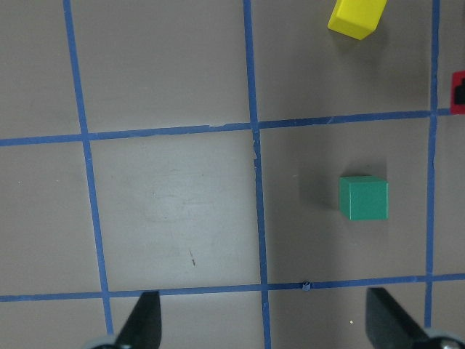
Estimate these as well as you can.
Input: Please state the horizontal and vertical adjustment that aligns the gripper's axis with the green block @ (364, 194).
A) left: 153 millimetres, up: 5 millimetres B) right: 153 millimetres, up: 5 millimetres
Output: B
Input: Need to know: does aligning with the yellow block @ (354, 18) require a leftward move of the jaws?
A) No B) Yes
Output: A
Input: How far to go forward till I'm level with the green block @ (364, 194)?
A) 269 millimetres B) 584 millimetres C) 2763 millimetres D) 1271 millimetres
Output: A
